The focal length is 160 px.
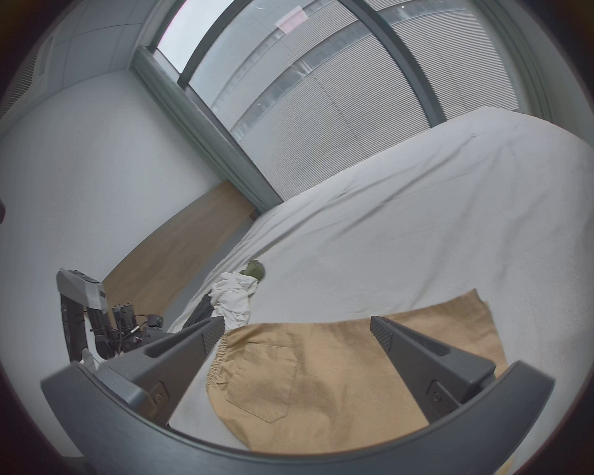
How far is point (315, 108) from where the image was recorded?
91.9cm

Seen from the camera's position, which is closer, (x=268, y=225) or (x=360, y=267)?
(x=360, y=267)

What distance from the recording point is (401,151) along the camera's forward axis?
2.068ft

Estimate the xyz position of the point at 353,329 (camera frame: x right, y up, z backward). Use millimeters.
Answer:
(82, -130, -204)

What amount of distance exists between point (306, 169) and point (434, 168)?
97.9cm

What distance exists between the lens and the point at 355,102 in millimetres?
814

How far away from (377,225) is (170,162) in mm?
1548

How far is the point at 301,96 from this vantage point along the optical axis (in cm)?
88.8

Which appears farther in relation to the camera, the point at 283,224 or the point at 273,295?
the point at 283,224

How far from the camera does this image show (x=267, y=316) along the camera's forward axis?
0.37 metres

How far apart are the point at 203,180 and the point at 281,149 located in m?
0.75

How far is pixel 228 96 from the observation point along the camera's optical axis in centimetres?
100.6

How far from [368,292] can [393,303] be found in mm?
52

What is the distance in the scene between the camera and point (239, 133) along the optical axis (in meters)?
1.20

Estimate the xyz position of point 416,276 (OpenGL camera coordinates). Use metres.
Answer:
(0.189, -0.059, -0.212)

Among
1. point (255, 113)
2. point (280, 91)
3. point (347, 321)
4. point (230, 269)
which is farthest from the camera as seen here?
point (255, 113)

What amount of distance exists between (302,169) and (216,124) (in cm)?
87.3

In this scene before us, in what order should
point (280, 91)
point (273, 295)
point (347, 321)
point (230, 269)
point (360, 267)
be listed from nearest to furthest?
point (347, 321), point (360, 267), point (273, 295), point (230, 269), point (280, 91)

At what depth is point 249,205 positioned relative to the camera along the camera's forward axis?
1.47 metres

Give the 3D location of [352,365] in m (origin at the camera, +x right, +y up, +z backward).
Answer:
(0.074, -0.169, -0.171)

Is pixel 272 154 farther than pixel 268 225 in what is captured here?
Yes

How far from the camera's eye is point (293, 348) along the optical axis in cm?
22.8

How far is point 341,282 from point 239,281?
36.5 centimetres
